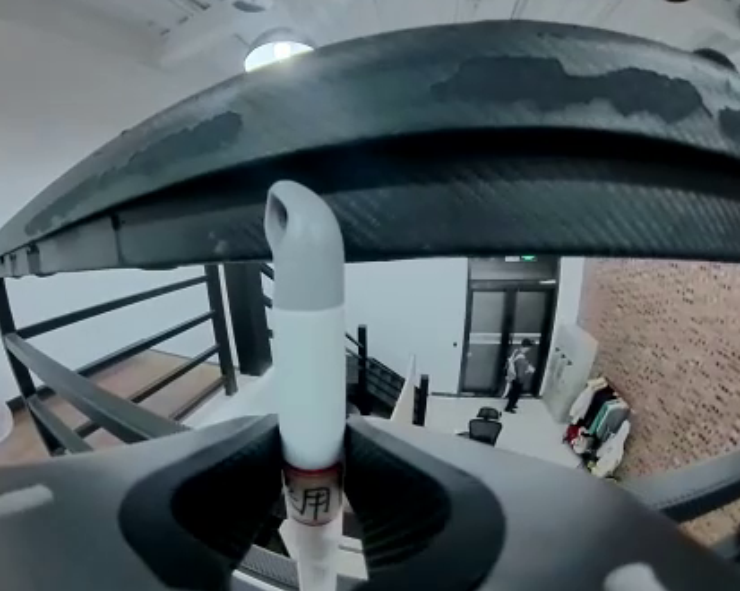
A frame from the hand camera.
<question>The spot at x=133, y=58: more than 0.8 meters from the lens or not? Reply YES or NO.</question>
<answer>YES</answer>
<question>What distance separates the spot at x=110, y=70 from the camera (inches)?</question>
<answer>It's 43.9 inches away.</answer>
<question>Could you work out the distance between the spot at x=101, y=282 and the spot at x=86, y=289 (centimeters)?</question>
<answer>Estimated: 13.2 centimeters.</answer>
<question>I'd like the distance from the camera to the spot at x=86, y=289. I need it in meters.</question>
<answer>I'd say 1.307 meters.</answer>
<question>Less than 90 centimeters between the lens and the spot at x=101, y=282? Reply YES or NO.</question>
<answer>NO</answer>
